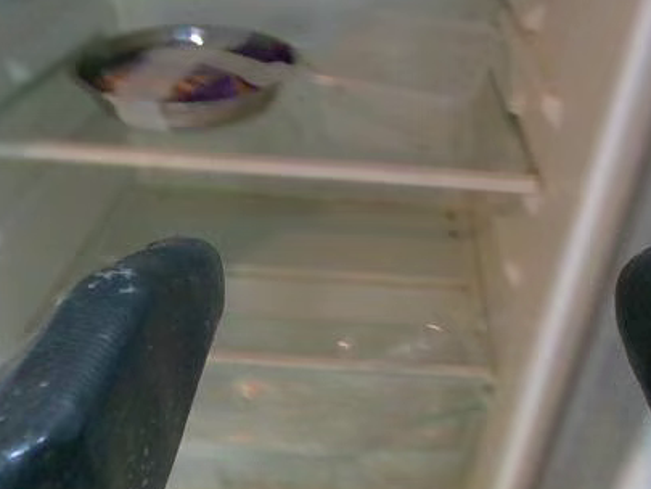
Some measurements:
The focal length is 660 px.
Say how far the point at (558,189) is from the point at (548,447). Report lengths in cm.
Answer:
15.6cm
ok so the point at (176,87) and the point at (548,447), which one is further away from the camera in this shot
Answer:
the point at (176,87)
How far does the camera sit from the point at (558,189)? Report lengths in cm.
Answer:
35.1cm
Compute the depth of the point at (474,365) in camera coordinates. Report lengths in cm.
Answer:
53.2cm
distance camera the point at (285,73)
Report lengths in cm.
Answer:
46.5cm
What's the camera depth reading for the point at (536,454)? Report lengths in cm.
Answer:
40.2cm
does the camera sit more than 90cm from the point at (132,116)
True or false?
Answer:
false
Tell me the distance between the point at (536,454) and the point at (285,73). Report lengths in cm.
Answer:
30.5cm
